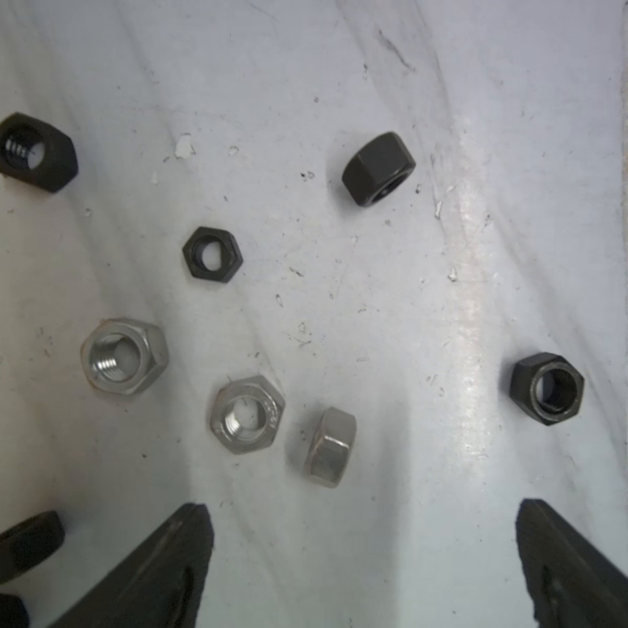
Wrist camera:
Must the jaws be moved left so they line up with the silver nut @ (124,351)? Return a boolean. True
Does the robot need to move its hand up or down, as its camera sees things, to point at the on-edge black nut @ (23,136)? up
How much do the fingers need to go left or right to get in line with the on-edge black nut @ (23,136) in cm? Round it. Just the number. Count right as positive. -11
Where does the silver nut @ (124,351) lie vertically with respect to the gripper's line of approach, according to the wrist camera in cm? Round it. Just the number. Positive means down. -2
